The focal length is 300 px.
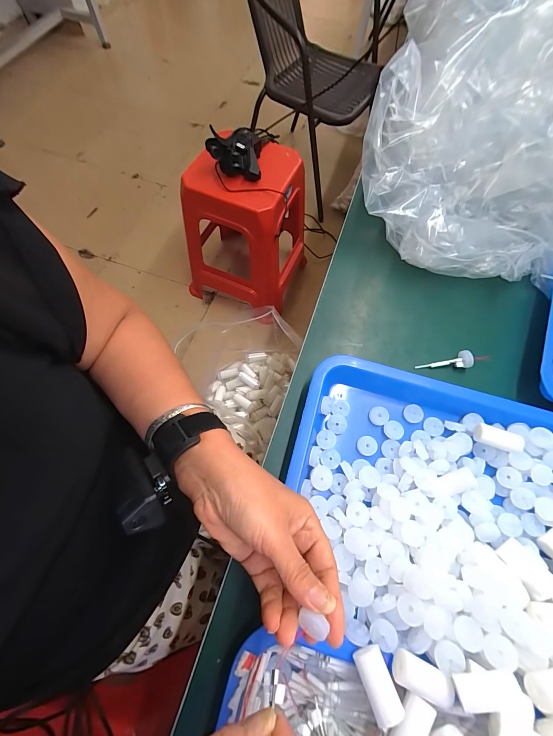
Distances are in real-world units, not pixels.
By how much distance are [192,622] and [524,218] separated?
2.430ft

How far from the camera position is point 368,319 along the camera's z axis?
0.396 meters

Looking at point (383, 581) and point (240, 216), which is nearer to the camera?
point (383, 581)

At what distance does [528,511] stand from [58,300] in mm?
468

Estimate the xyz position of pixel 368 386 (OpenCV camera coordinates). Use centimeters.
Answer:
(10.6, 2.2, 35.1)

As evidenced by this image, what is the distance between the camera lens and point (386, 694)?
0.218 metres

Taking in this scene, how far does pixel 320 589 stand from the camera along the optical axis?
0.203 meters

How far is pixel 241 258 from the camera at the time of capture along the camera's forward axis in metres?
1.395

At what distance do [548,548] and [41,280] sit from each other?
1.604 ft

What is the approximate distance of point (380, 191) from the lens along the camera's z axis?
0.396 metres

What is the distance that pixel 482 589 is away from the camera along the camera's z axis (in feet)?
0.815

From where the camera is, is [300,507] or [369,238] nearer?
[300,507]

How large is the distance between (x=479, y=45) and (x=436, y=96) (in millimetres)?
47

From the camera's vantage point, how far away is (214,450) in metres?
0.236

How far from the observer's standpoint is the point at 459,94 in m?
0.328

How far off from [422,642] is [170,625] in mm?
354

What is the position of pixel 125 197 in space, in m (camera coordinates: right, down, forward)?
(-0.771, -0.870, 1.546)

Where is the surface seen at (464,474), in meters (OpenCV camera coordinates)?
(0.187, 0.106, 0.302)

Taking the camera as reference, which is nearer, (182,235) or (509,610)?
(509,610)

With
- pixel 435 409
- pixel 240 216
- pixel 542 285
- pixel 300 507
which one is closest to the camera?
pixel 300 507

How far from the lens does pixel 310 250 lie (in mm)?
1350

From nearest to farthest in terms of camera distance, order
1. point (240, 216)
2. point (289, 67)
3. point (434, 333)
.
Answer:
point (434, 333), point (240, 216), point (289, 67)

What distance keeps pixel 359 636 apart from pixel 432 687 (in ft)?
0.185
